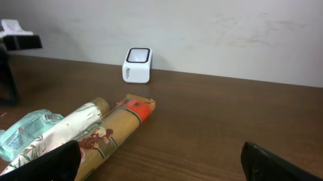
How much jaw opening does the scanner @ (137, 66) require? Tell me briefly. -> Approximately 97 mm.
What's the length of the vector from the spaghetti pack @ (116, 127) to the scanner @ (137, 66)? Tell me briefly. -> Estimated: 284 mm.
Along the viewing direction, how far away is the scanner @ (137, 66)? Answer in a sentence. -> That's 555 mm.
i need the depth for the spaghetti pack @ (116, 127)
Answer in a sentence. -> I'd say 316 mm.
